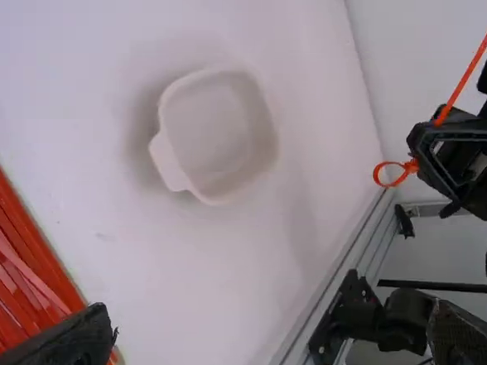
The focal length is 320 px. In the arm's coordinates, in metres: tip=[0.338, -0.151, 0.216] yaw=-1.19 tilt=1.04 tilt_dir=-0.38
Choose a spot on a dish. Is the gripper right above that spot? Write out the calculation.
Dish: pixel (214, 136)
Where the gripper would land: (33, 290)
Offset right in the image ≈ 0.177 m
Offset up in the image ≈ 0.186 m
Image right, in the arm's axes = (cos(yaw), sin(yaw)) = (cos(-1.19), sin(-1.19)) = (0.372, -0.928)
Image up, in the arm's axes = (-sin(yaw), cos(yaw)) = (0.928, 0.372)
Move = offset right × image right + offset up × image up = 0.177 × (0.372, -0.928) + 0.186 × (0.928, 0.372) = (0.238, -0.095) m
New position = tip + move = (0.338, -0.151) + (0.238, -0.095) = (0.576, -0.246) m
Distance to move = √(0.238² + (-0.095)²) = 0.256 m
Lined up (within 0.02 m)? 0.256 ≥ 0.02, so no
